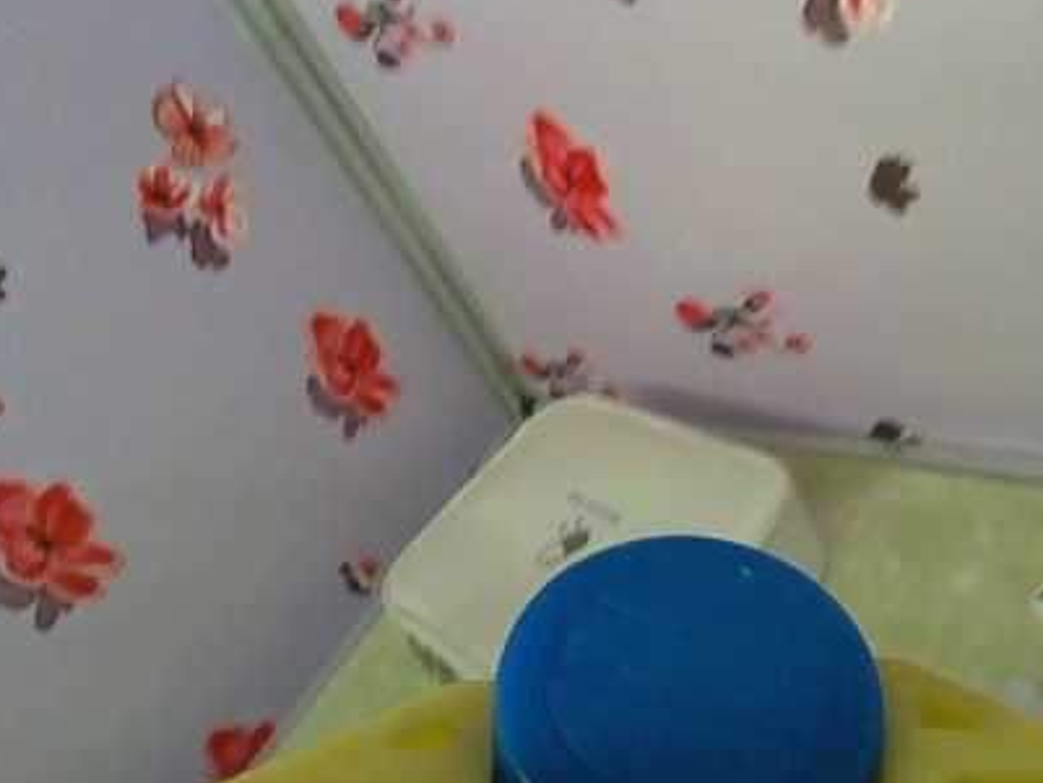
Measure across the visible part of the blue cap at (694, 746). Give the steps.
Actual span ≈ 2.8 cm
Opposite edges: (495, 746), (880, 746)
Span in the image = 880 − 495 = 385 px
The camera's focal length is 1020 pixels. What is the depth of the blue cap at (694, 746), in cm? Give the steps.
Distance from the camera = focal length × actual span ÷ span in the image = 1020 × 2.8 ÷ 385 = 7.4 cm
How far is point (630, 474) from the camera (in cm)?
71.6
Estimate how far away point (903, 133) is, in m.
0.602
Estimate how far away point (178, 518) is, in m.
0.784
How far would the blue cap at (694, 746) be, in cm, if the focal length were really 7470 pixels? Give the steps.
Distance from the camera = focal length × actual span ÷ span in the image = 7470 × 2.8 ÷ 385 = 54.3 cm
